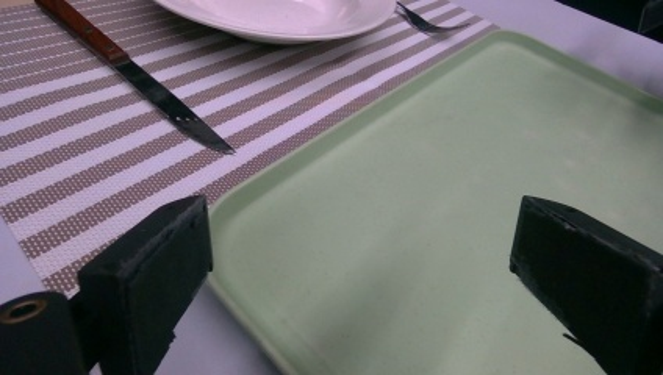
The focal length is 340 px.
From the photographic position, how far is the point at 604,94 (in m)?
0.311

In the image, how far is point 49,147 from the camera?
17.4 centimetres

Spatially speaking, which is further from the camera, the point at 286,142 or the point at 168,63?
the point at 168,63

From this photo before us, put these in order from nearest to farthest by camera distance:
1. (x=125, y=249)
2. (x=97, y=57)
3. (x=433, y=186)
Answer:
(x=125, y=249) < (x=433, y=186) < (x=97, y=57)

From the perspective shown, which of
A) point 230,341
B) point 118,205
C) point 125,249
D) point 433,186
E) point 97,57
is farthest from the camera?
point 97,57

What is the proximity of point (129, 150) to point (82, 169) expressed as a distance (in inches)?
0.91

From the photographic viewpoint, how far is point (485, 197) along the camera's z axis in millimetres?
200

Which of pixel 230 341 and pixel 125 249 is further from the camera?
pixel 230 341

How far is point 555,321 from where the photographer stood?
15.7cm

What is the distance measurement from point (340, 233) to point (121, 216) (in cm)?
10.3

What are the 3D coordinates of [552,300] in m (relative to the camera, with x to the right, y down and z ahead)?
(0.052, 0.027, 0.078)

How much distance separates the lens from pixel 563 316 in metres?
0.076

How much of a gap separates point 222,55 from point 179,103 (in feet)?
0.213

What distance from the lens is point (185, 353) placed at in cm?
12.6

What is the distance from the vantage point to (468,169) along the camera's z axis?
0.214m

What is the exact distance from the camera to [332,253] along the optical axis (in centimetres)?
16.0

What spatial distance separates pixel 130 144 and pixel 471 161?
0.204 metres

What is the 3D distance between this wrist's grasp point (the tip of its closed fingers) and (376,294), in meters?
0.058

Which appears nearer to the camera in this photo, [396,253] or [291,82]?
[396,253]

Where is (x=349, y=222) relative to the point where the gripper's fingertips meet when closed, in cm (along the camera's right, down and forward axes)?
(-0.1, 1.2, 6.1)

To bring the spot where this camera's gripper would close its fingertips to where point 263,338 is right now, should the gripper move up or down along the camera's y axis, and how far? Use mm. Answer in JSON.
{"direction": "down", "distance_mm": 49}

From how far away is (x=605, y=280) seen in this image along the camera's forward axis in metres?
0.066

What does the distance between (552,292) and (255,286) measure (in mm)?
108

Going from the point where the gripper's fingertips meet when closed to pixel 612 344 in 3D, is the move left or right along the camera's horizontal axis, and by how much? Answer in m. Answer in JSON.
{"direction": "right", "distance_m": 0.043}

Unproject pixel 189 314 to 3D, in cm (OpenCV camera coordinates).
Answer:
(-5.6, 5.1, 13.5)

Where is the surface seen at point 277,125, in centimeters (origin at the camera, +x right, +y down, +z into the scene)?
(-3.3, -3.9, 21.3)

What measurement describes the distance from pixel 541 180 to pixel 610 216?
44 mm
